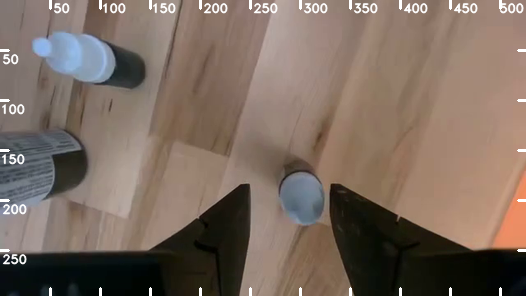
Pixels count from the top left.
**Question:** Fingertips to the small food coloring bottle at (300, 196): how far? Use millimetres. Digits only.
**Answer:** 8

